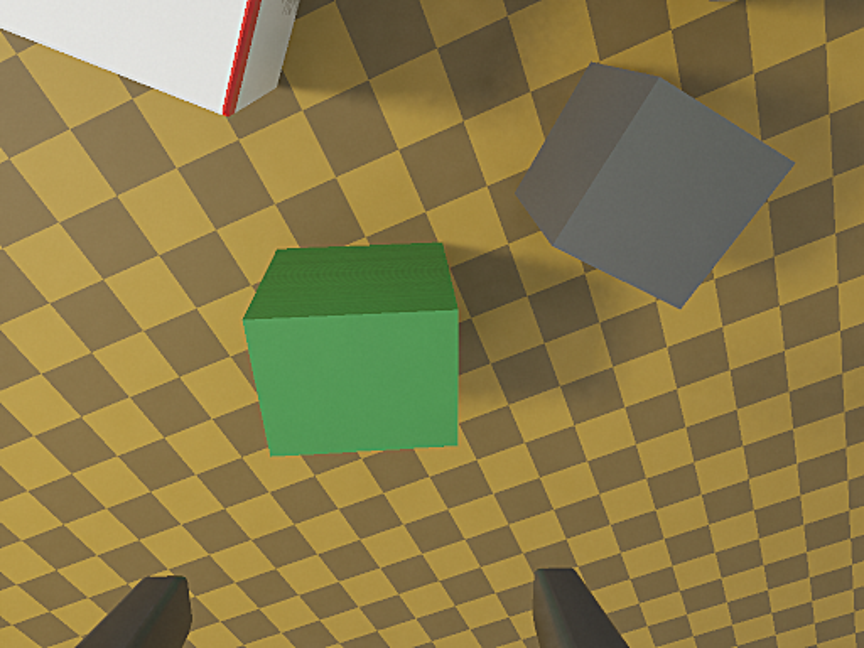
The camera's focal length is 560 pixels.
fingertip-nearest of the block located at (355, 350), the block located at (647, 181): the block located at (355, 350)
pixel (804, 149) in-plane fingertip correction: right by 5.6 in; up by 3.1 in
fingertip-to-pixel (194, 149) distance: 5.8 in
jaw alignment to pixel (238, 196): left by 2.0 in; up by 2.5 in
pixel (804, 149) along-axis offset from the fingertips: 4.6 in
